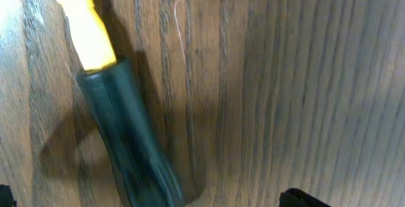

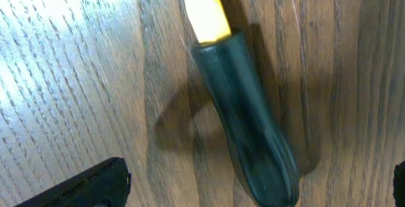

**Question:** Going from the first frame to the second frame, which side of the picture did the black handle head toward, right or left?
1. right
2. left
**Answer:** 1

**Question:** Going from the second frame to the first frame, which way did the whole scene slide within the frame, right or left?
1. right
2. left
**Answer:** 2

